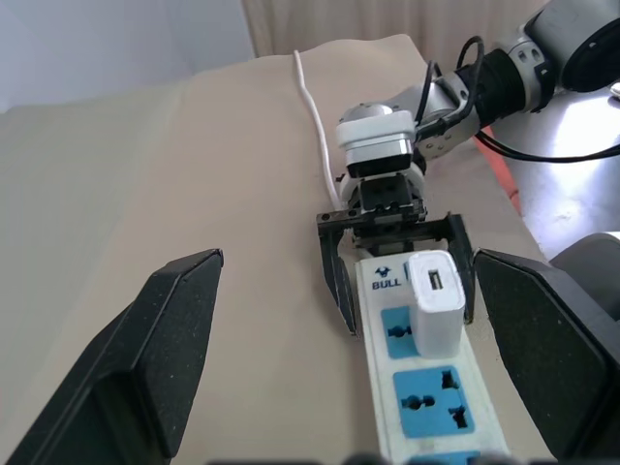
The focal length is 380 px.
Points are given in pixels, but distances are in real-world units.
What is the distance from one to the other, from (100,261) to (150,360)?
34.5cm

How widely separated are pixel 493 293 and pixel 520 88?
0.278 metres

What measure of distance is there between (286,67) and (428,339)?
555 mm

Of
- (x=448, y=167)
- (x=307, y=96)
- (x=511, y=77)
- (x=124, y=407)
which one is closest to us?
(x=124, y=407)

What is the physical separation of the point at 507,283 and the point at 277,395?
0.626ft

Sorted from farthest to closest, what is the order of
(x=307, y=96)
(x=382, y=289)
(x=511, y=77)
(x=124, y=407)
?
(x=307, y=96), (x=511, y=77), (x=382, y=289), (x=124, y=407)

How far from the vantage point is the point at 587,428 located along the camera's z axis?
6.3 centimetres

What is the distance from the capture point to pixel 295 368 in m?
0.251

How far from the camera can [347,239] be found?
32.2cm

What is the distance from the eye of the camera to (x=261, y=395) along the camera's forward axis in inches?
9.52

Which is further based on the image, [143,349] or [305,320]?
[305,320]

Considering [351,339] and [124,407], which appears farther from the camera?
[351,339]

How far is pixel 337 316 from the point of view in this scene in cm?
27.5

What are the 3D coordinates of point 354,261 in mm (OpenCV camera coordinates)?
(36, 23, 307)

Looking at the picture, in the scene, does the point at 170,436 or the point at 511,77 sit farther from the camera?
the point at 511,77

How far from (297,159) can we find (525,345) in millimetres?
370

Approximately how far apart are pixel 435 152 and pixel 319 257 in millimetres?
142

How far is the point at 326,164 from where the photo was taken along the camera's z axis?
409mm

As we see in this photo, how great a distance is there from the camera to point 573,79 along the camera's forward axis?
29.3 cm

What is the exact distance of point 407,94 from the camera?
0.326 metres

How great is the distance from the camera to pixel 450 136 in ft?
1.079

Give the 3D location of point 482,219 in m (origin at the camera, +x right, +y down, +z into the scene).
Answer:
(0.145, -0.011, 0.319)

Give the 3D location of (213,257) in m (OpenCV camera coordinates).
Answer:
(-0.023, 0.006, 0.092)
